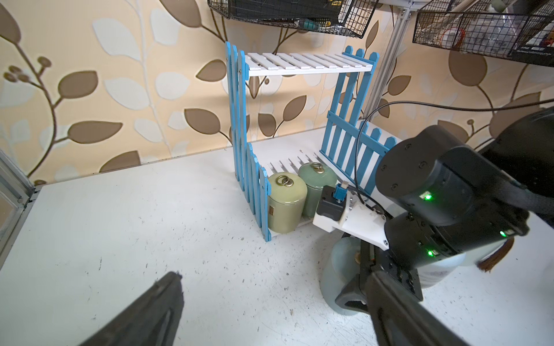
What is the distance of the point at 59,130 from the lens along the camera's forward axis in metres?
0.44

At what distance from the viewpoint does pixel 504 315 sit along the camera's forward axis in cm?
32.5

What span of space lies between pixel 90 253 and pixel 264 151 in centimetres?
45.7

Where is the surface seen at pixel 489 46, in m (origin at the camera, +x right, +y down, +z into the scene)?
(0.512, -0.282, 0.464)

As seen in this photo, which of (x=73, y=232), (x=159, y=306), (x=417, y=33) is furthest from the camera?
(x=417, y=33)

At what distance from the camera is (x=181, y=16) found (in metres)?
0.43

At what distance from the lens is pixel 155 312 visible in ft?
0.25

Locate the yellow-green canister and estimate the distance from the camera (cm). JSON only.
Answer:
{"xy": [286, 206], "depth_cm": 33.6}

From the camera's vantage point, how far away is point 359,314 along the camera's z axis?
306 millimetres

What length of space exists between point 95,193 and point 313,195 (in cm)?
49.2

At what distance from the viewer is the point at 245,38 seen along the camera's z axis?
0.52 m

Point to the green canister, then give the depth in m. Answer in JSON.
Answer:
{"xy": [316, 182], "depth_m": 0.375}

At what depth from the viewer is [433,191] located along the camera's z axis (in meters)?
0.15

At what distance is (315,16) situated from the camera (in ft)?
1.43

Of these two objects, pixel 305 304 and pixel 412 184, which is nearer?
pixel 412 184

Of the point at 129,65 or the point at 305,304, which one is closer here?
the point at 305,304

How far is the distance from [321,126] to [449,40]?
453mm

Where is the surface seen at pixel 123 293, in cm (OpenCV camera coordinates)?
(-23.9, 17.7, 30.0)

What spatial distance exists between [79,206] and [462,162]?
631 mm
